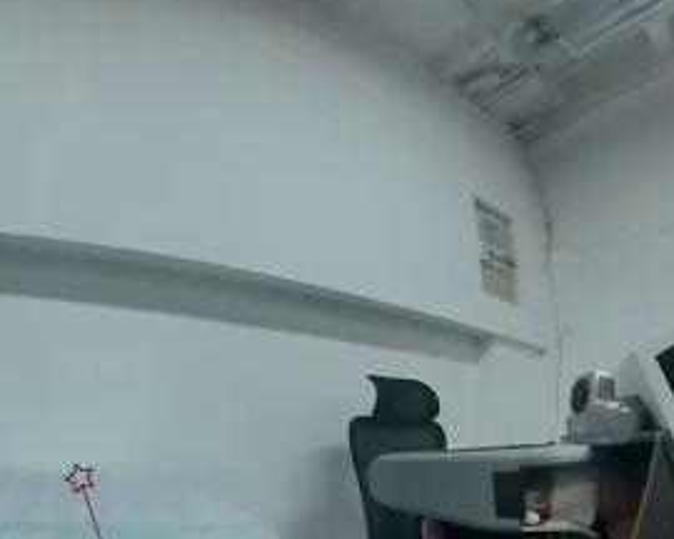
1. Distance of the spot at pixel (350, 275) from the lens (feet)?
5.1 feet
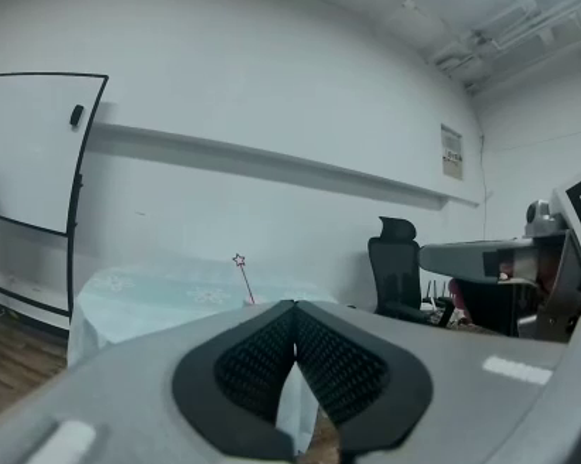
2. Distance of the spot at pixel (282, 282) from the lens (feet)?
3.6 feet
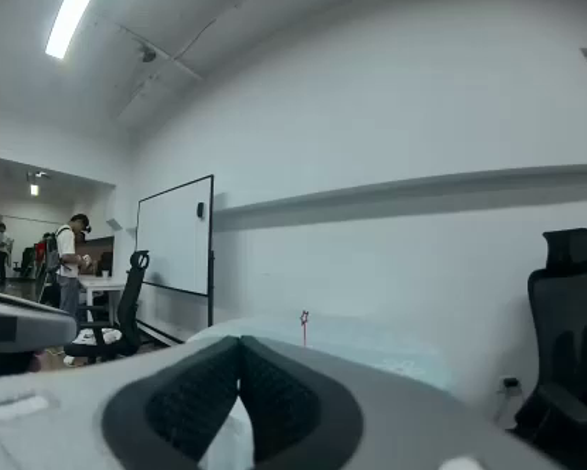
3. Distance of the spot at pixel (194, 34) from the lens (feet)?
4.6 feet
